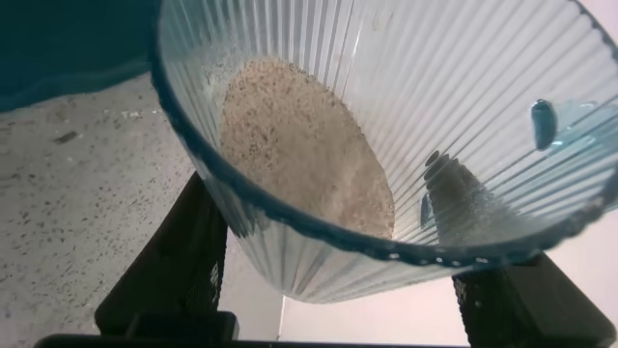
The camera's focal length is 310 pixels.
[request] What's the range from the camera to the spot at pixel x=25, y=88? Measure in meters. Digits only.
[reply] 0.139
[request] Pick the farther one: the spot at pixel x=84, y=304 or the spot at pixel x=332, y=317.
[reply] spot at pixel x=332, y=317
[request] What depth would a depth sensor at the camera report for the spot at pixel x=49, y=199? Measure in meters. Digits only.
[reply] 0.173
